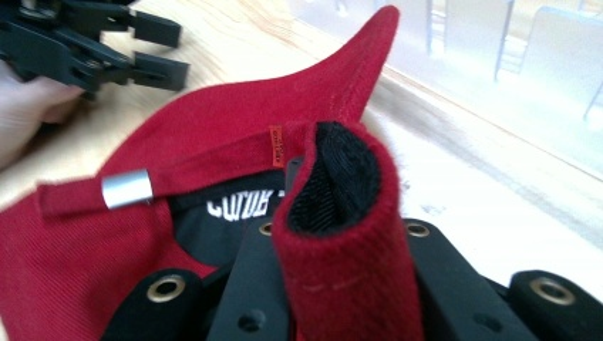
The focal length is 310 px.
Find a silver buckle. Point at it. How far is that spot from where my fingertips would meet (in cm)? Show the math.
Where the fingertips would meet: pixel (325, 188), depth ≈ 11.2 cm
Silver buckle: pixel (127, 188), depth ≈ 16.8 cm
Forward = object depth - fingertip depth = 16.8 - 11.2 = 5.6 cm
Right of the fingertips ≈ -10.3 cm
Down from the fingertips ≈ 0.3 cm
Distance = √(forward² + right² + down²) = √(5.6² + (-10.3)² + 0.3²) = 11.7 cm
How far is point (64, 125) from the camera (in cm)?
27.5
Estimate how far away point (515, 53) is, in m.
0.131
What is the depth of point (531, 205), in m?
0.142
